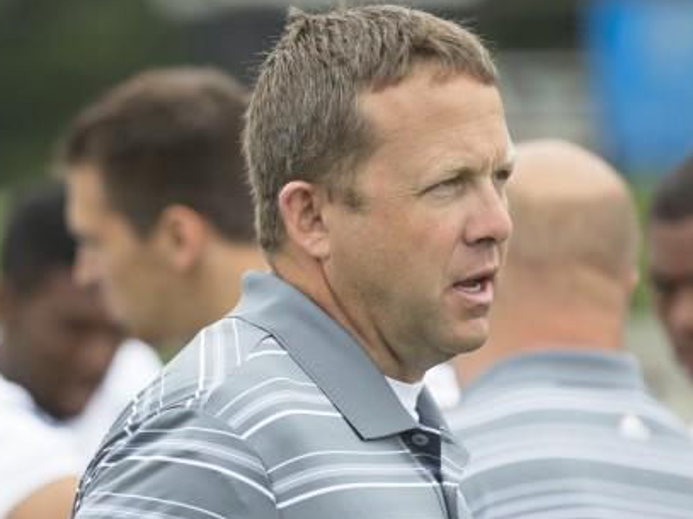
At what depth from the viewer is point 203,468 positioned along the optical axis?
5452mm

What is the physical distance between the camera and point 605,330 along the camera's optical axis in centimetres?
769

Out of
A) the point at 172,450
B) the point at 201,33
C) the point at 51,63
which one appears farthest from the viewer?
the point at 51,63

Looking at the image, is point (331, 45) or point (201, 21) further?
point (201, 21)

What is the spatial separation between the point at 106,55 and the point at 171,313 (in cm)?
6544

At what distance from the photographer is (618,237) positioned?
25.5ft

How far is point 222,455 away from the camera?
5.47 meters

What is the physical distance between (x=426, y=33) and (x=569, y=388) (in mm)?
1664

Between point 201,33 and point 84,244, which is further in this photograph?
point 201,33

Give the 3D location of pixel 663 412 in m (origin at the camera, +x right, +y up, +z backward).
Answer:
(0.47, -0.23, -7.55)

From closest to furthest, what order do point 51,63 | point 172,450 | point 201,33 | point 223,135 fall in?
point 172,450 < point 223,135 < point 201,33 < point 51,63

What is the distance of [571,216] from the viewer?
7749 mm

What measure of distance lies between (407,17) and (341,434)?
0.58 m

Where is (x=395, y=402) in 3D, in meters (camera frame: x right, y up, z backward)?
(0.06, -0.17, -5.86)

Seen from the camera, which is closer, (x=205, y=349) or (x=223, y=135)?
(x=205, y=349)

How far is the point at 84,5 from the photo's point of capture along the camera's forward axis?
7635 centimetres

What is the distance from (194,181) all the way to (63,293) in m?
3.51

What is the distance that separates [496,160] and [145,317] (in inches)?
130

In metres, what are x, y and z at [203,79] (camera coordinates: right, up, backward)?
(-0.28, 0.35, -9.75)

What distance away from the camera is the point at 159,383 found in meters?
5.67

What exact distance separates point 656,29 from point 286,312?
45612 mm

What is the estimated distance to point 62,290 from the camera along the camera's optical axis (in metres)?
12.7

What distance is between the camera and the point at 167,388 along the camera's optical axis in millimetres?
5624
